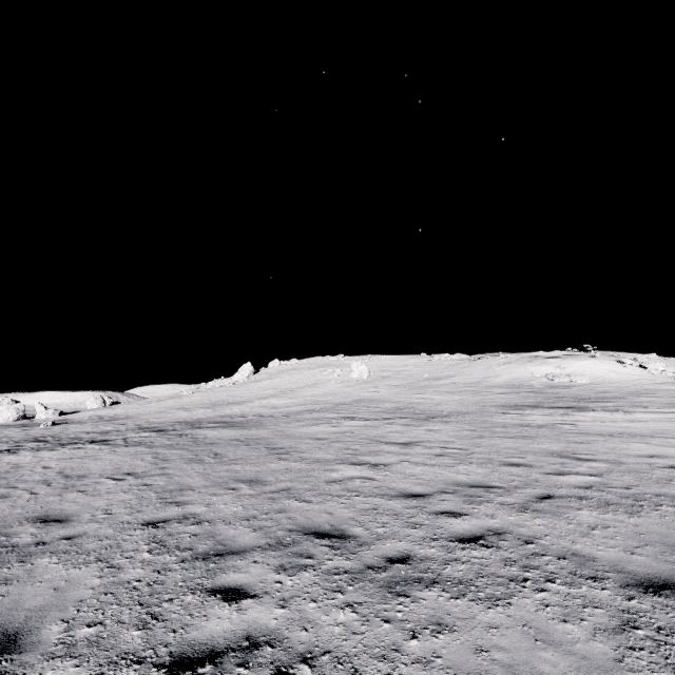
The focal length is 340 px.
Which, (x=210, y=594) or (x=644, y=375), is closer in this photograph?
(x=210, y=594)

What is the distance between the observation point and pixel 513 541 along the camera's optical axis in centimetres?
529

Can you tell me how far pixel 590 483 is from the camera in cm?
788

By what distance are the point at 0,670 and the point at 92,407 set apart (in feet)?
209

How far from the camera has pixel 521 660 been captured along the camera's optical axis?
304 cm

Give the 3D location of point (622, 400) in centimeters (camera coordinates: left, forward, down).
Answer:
(-1811, 2142, 398)

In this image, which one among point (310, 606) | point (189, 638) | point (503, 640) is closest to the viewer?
point (503, 640)

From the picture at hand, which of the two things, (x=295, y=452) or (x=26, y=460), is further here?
(x=26, y=460)

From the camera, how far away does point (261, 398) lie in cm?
3947

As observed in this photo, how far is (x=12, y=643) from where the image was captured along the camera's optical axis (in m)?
3.52

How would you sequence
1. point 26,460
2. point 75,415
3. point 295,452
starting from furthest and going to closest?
point 75,415, point 26,460, point 295,452

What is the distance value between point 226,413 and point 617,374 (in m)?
34.9

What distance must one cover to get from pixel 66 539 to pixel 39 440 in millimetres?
19410

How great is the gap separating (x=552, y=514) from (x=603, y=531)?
831 millimetres

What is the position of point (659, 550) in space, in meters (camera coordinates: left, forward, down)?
(-4.66, 4.88, 3.07)

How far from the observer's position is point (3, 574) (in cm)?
491

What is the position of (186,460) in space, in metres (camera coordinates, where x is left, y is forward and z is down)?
(5.39, 12.02, 4.38)

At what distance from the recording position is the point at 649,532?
17.8 ft

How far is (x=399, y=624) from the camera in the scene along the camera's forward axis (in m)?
3.55

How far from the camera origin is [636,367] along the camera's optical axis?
31.8 meters

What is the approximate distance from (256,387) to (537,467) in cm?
4174

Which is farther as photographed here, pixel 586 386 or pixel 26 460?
pixel 586 386

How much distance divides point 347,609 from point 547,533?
373cm
